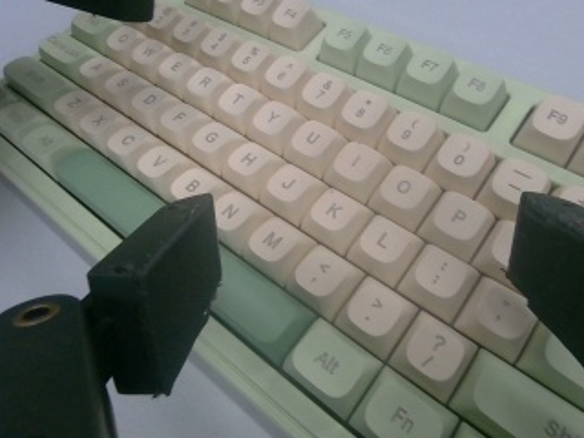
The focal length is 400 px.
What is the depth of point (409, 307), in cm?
11.1
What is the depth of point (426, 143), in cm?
13.0
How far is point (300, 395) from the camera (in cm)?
10.7
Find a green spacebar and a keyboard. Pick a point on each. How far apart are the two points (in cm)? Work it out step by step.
Green spacebar: at (114, 196), depth: about 14.1 cm
Keyboard: at (365, 148), depth: about 13.5 cm
Gap in the image plane: about 9.1 cm
Depth gap = 14.1 - 13.5 = 0.6 cm
Total distance = sqrt(gap in the image plane^2 + depth gap^2) = sqrt(9.1^2 + 0.6^2) = 9.1 cm
